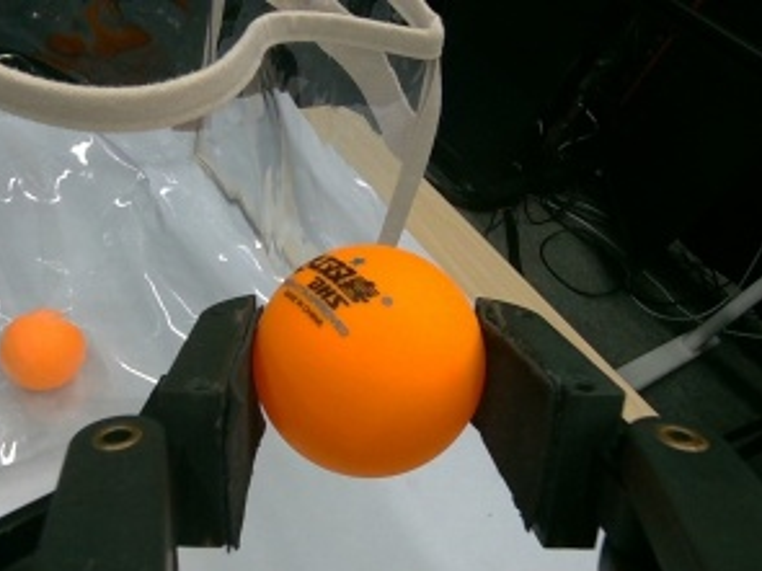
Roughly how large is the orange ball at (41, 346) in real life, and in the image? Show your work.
Physical size ~ 3.8 cm
Edge pixels: (41, 311), (41, 388)
Apparent size = 388 - 311 = 77 px
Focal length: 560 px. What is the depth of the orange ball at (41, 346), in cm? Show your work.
Depth = focal length * physical size / apparent size = 560 * 3.8 / 77 = 27.6 cm
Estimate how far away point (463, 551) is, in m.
0.298
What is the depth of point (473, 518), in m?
0.313
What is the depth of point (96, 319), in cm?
32.6
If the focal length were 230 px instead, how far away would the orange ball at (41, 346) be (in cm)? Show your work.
Depth = focal length * physical size / apparent size = 230 * 3.8 / 77 = 11.4 cm
